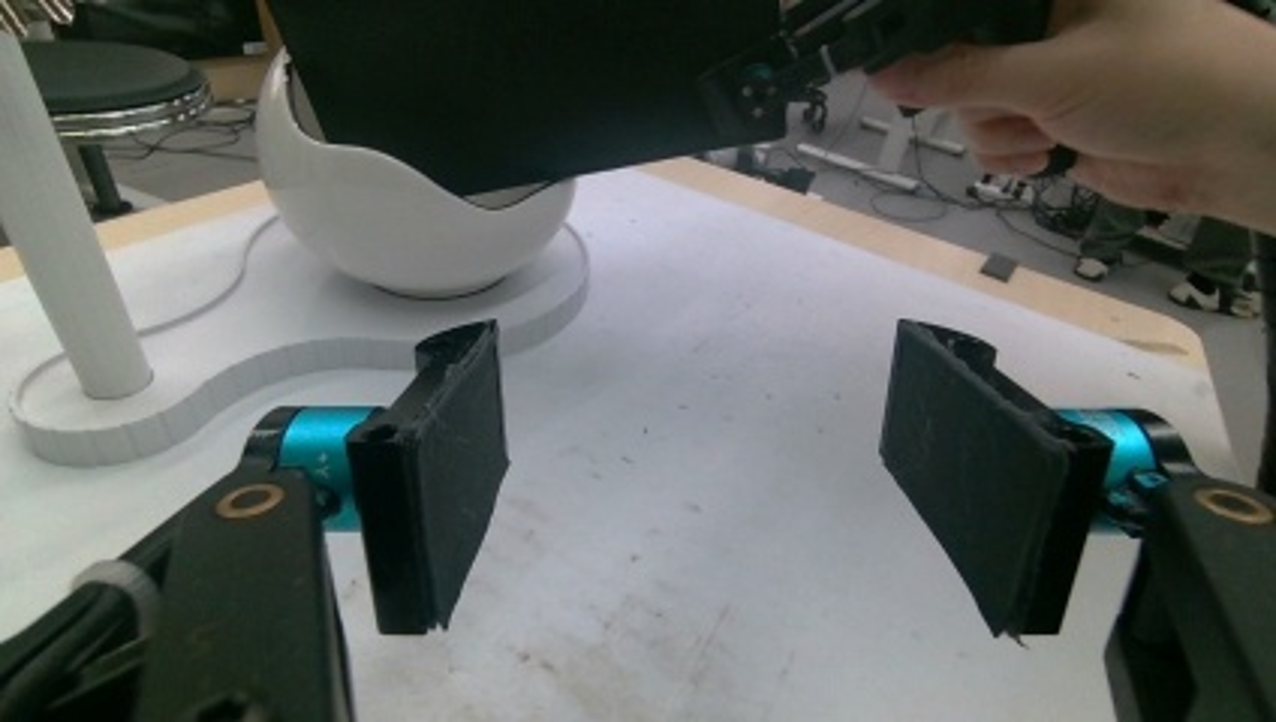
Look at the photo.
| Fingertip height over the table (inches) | 4.2 |
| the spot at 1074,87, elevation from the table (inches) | 5.7 |
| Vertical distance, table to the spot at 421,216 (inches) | 2.6 |
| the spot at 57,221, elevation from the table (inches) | 3.0 |
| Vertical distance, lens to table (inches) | 7.0 |
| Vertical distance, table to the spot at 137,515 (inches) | 0.0 |
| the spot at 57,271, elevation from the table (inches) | 2.4 |
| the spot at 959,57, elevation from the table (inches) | 5.7 |
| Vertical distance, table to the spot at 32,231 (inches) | 2.9 |
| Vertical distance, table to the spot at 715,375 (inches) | 0.0 |
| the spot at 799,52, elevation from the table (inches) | 5.5 |
